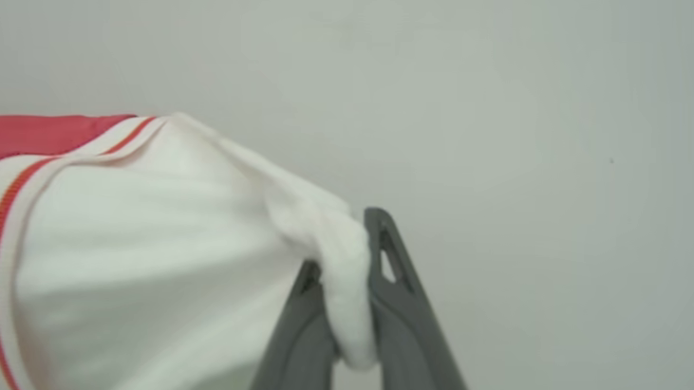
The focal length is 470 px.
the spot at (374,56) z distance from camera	36.7 cm.
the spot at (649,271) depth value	38.6 cm.
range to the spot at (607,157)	37.0 cm.
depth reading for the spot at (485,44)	35.8 cm.
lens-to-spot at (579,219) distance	38.4 cm.
